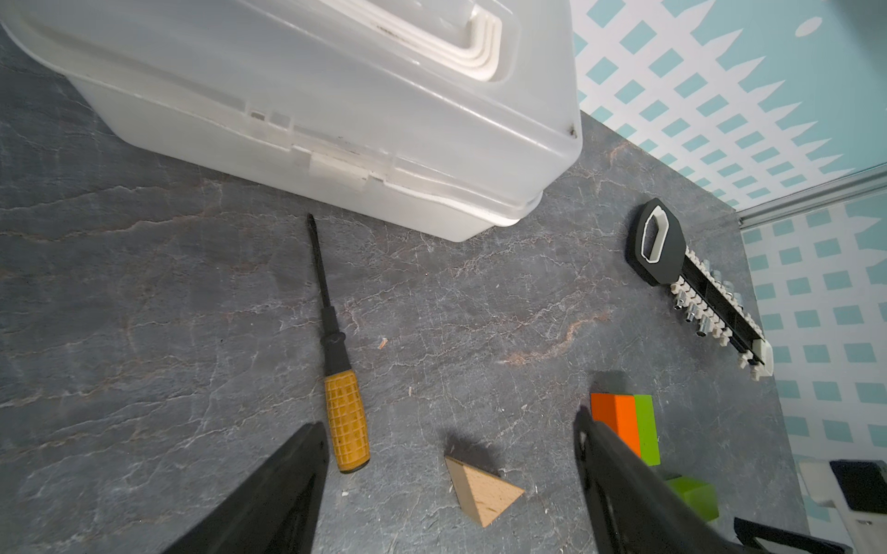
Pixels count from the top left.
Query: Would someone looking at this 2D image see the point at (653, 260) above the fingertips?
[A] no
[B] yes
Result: B
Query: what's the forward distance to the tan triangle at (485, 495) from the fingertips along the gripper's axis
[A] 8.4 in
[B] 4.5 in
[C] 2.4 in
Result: C
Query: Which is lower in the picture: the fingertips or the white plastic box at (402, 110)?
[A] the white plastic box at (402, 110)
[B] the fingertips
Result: B
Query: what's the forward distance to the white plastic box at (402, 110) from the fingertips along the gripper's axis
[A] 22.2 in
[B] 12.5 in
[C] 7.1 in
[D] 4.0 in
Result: D
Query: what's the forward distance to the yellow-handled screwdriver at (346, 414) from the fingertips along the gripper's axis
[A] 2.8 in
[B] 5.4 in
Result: A
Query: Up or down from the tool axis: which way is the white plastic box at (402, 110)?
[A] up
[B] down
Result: A
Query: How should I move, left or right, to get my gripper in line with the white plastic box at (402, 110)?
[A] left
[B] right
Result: A
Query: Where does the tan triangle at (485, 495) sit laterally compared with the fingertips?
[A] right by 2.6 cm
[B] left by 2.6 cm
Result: A
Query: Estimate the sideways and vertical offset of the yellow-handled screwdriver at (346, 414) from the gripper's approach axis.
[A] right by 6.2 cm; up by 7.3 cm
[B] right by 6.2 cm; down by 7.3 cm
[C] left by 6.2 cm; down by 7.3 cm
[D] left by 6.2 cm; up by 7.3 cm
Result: C
